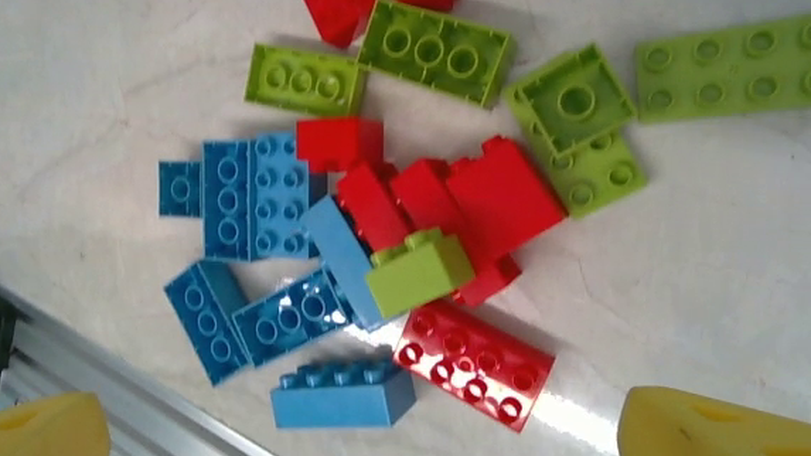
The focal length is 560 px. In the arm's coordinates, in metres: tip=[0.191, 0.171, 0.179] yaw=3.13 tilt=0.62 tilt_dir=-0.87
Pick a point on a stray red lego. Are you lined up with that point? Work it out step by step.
Stray red lego: pixel (491, 370)
Going straight down, the gripper lands at: (517, 285)
Error right in the picture: about -0.010 m
Error up in the picture: about -0.034 m
Picture right, in the arm's axes = (cos(yaw), sin(yaw)) = (cos(3.13), sin(3.13)) = (-1.000, 0.012)
Picture up, in the arm's axes = (-sin(yaw), cos(yaw)) = (-0.012, -1.000)
Move = error right * picture right + error up * picture up = -0.010 * (-1.000, 0.012) + (-0.034) * (-0.012, -1.000) = (0.010, 0.034) m
Goal = tip + move = (0.191, 0.171) + (0.010, 0.034) = (0.201, 0.205) m
Length of the move = sqrt(0.010^2 + 0.034^2) = 0.035 m
Lined up (within 0.02 m)? 0.035 >= 0.02, so no
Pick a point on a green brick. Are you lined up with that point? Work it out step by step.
Green brick: pixel (432, 50)
Going straight down, the gripper lands at: (517, 285)
Error right in the picture: about -0.034 m
Error up in the picture: about 0.105 m
Picture right, in the arm's axes = (cos(yaw), sin(yaw)) = (cos(3.13), sin(3.13)) = (-1.000, 0.012)
Picture up, in the arm's axes = (-sin(yaw), cos(yaw)) = (-0.012, -1.000)
Move = error right * picture right + error up * picture up = -0.034 * (-1.000, 0.012) + 0.105 * (-0.012, -1.000) = (0.033, -0.105) m
Goal = tip + move = (0.191, 0.171) + (0.033, -0.105) = (0.224, 0.066) m
Length of the move = sqrt(0.033^2 + (-0.105)^2) = 0.110 m
Lined up (within 0.02 m)? 0.110 >= 0.02, so no
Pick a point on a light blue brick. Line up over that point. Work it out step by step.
Light blue brick: pixel (365, 391)
Going straight down, the gripper lands at: (517, 285)
Error right in the picture: about -0.064 m
Error up in the picture: about -0.048 m
Picture right, in the arm's axes = (cos(yaw), sin(yaw)) = (cos(3.13), sin(3.13)) = (-1.000, 0.012)
Picture up, in the arm's axes = (-sin(yaw), cos(yaw)) = (-0.012, -1.000)
Move = error right * picture right + error up * picture up = -0.064 * (-1.000, 0.012) + (-0.048) * (-0.012, -1.000) = (0.065, 0.047) m
Goal = tip + move = (0.191, 0.171) + (0.065, 0.047) = (0.256, 0.218) m
Length of the move = sqrt(0.065^2 + 0.047^2) = 0.080 m
Lined up before the move (within 0.02 m)? 0.080 >= 0.02, so no
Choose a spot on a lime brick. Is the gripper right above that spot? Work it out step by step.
Lime brick: pixel (321, 85)
Going straight down, the gripper lands at: (517, 285)
Error right in the picture: about -0.094 m
Error up in the picture: about 0.096 m
Picture right, in the arm's axes = (cos(yaw), sin(yaw)) = (cos(3.13), sin(3.13)) = (-1.000, 0.012)
Picture up, in the arm's axes = (-sin(yaw), cos(yaw)) = (-0.012, -1.000)
Move = error right * picture right + error up * picture up = -0.094 * (-1.000, 0.012) + 0.096 * (-0.012, -1.000) = (0.093, -0.097) m
Goal = tip + move = (0.191, 0.171) + (0.093, -0.097) = (0.284, 0.074) m
Length of the move = sqrt(0.093^2 + (-0.097)^2) = 0.134 m
Lined up (within 0.02 m)? 0.134 >= 0.02, so no
